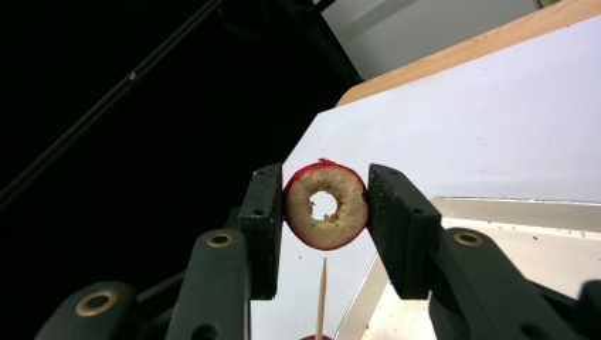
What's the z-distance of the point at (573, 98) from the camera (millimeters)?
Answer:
231 millimeters
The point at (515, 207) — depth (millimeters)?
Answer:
192 millimeters
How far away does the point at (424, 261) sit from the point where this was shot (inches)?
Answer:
2.7 inches
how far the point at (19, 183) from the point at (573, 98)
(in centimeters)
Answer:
123.8 centimeters
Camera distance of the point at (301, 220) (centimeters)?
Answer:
8.4 centimeters
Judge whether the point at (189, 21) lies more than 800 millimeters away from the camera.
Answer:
yes
